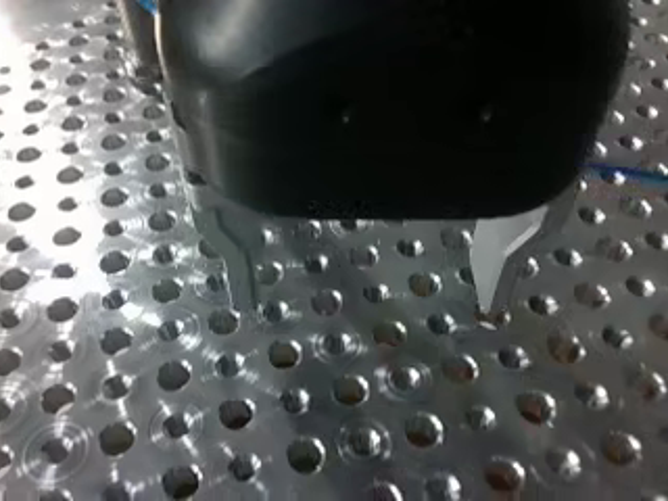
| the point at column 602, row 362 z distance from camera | 6.3 in |
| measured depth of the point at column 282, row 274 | 7.1 in |
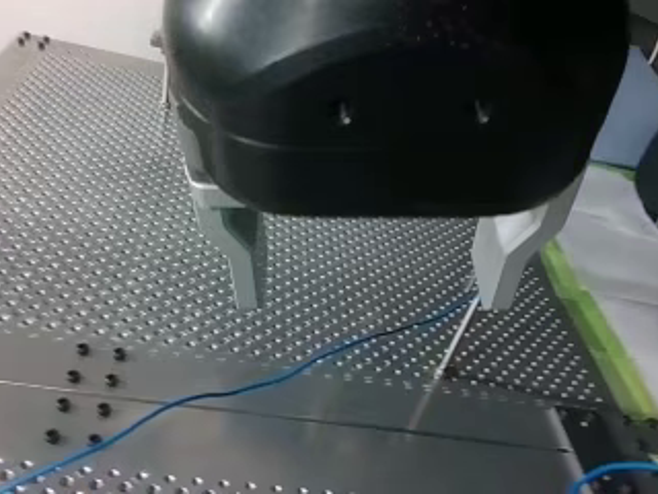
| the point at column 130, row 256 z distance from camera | 25.6 in |
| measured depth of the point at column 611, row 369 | 27.4 in |
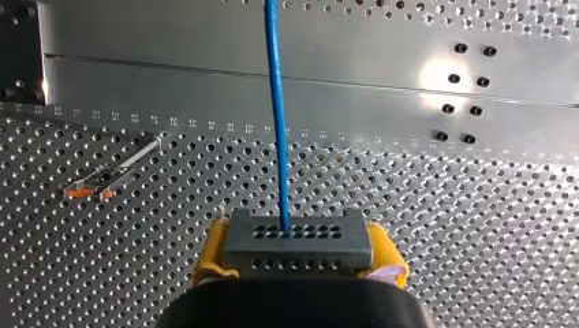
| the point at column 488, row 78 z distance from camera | 16.7 in |
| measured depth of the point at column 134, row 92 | 16.8 in |
